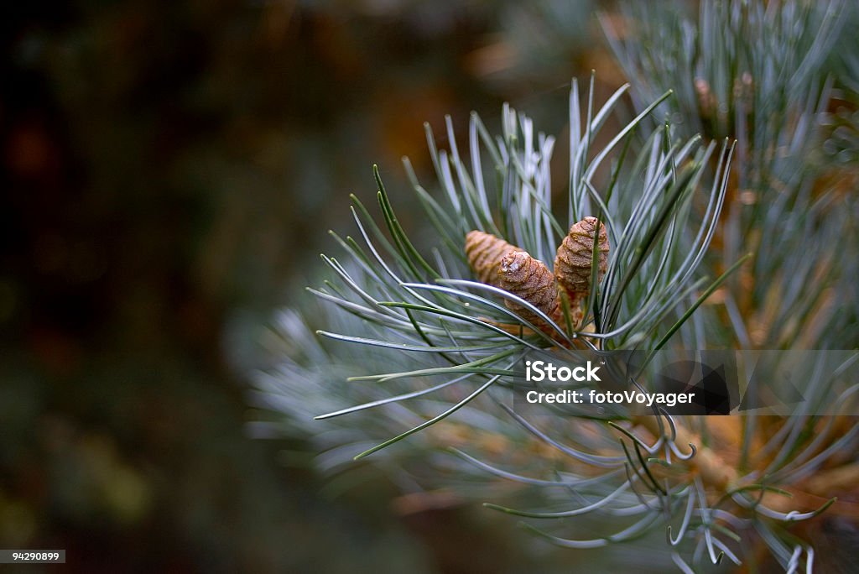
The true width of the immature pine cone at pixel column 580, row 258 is 11mm.
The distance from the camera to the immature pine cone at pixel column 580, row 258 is 167mm.
